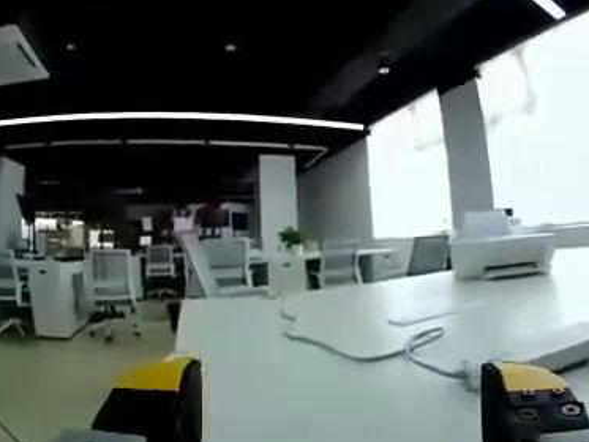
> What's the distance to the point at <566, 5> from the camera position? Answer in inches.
~65.0 inches
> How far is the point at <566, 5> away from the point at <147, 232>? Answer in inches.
~254.0 inches
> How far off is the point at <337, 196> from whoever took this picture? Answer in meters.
~5.969 meters
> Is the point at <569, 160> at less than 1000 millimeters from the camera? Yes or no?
no
